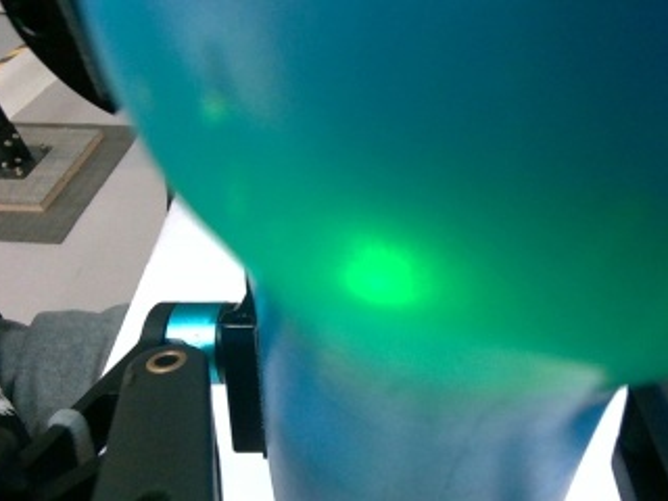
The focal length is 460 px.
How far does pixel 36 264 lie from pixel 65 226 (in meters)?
0.15

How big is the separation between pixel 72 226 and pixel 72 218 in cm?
4.3

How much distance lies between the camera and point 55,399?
1.050ft

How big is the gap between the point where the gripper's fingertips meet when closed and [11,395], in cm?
31.8

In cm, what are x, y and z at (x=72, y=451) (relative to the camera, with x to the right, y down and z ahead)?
(-4.1, 3.2, 7.2)

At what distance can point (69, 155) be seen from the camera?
61.21 inches

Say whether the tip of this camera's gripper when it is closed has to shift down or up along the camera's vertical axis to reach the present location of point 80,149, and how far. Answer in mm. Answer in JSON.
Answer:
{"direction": "up", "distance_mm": 356}

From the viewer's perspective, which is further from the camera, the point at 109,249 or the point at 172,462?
the point at 109,249

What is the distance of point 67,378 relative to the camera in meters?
0.33

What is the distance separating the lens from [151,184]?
1462 millimetres

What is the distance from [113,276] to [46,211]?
0.40 m

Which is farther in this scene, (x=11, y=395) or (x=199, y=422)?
(x=11, y=395)

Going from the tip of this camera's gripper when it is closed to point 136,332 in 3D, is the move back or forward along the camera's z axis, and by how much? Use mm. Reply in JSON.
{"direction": "forward", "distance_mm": 128}

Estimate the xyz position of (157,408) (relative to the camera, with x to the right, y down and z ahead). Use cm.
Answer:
(-2.4, 2.1, 6.2)

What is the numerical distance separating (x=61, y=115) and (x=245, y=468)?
6.577ft

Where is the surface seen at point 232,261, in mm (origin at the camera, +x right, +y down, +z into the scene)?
(-61, 7, 276)

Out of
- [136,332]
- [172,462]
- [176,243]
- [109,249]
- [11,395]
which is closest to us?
[172,462]

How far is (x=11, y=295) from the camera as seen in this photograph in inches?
45.43

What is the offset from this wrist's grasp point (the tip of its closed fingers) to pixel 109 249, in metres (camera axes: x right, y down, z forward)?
(-0.626, -0.009, 1.145)

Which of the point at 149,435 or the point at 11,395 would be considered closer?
the point at 149,435

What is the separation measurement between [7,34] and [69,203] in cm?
178.4

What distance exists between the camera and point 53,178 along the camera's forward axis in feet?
4.81

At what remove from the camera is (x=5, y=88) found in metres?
1.94

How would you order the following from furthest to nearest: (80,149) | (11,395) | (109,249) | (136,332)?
(80,149)
(109,249)
(11,395)
(136,332)

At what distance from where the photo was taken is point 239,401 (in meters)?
0.09

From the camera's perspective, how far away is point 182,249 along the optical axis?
0.929ft
